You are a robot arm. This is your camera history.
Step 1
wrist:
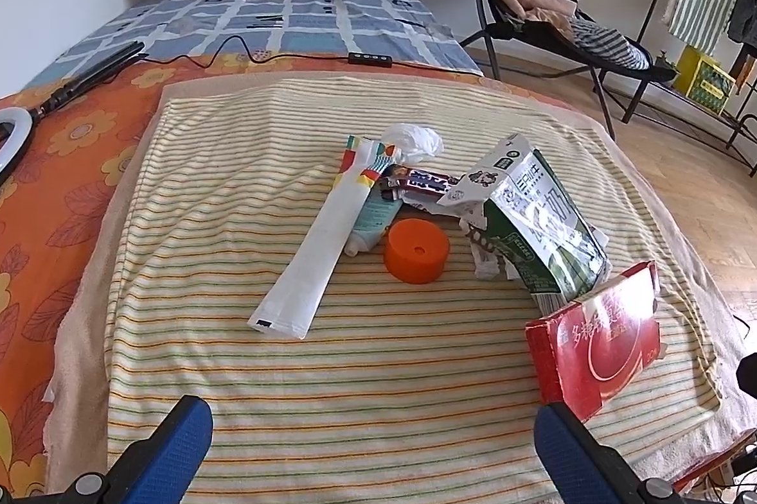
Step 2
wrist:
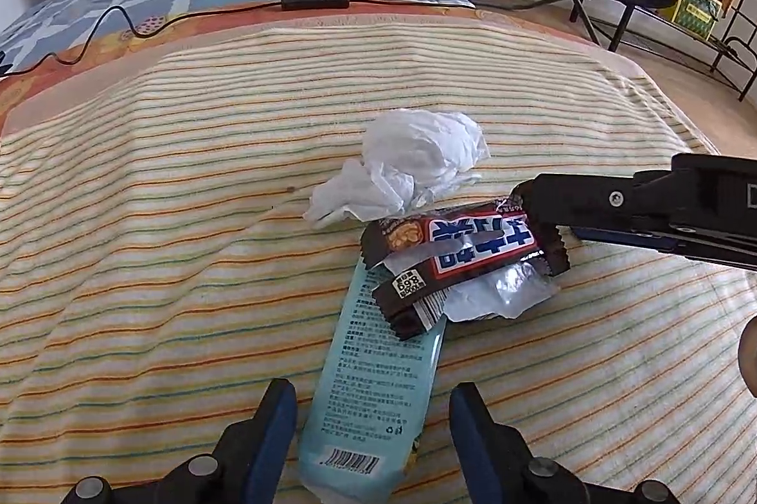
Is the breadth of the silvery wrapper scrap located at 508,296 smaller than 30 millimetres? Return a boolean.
true
